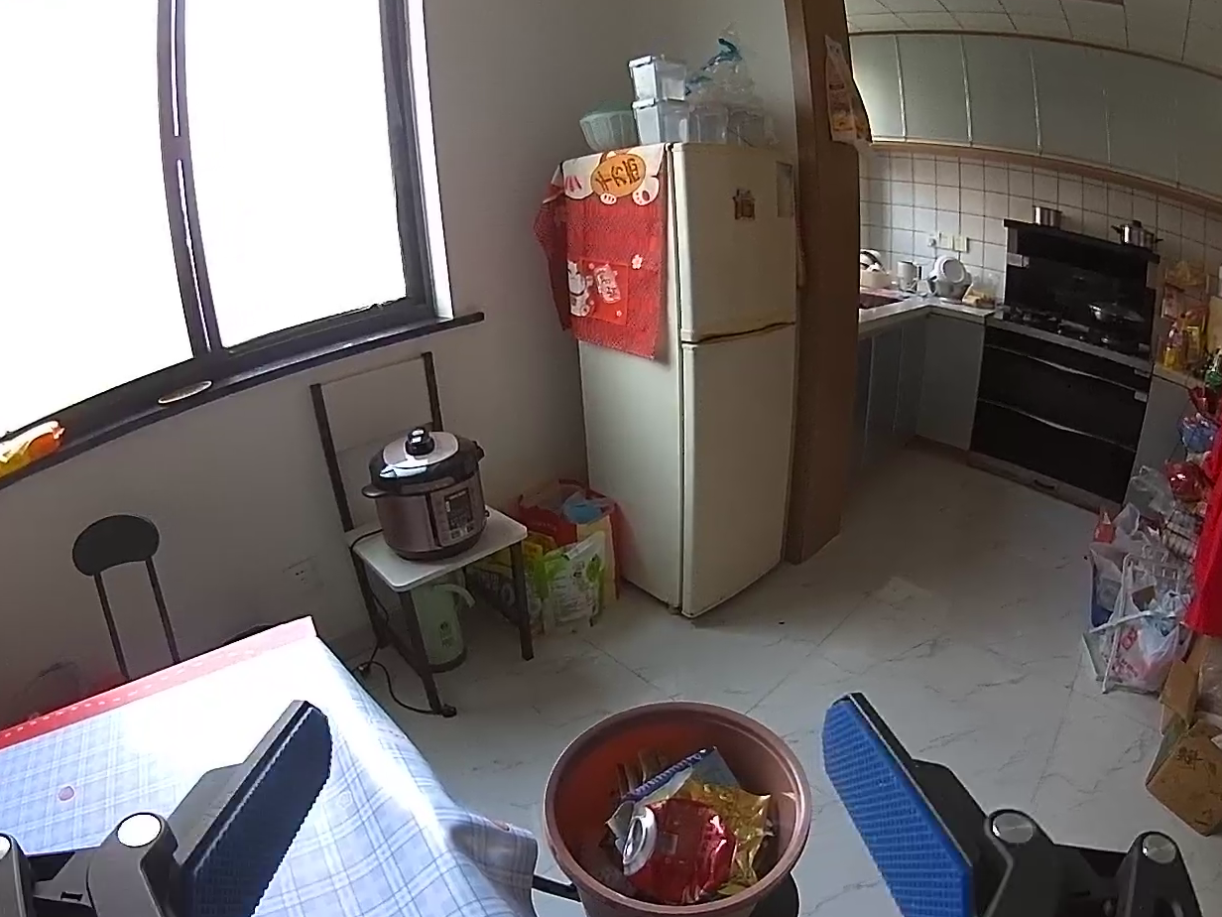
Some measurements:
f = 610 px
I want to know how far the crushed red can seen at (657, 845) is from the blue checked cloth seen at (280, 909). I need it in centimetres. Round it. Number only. 34
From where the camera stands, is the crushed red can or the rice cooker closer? crushed red can
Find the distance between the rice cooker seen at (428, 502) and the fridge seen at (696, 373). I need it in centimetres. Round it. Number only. 72
